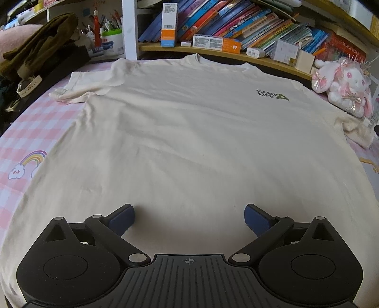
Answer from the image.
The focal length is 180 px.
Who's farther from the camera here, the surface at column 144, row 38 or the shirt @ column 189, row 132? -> surface at column 144, row 38
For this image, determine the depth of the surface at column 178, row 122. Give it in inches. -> 9.4
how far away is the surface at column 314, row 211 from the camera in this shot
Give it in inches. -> 6.2
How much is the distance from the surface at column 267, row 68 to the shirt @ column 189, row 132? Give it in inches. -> 16.4
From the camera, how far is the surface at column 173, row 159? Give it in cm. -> 19.4
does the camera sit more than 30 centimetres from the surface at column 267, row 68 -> yes
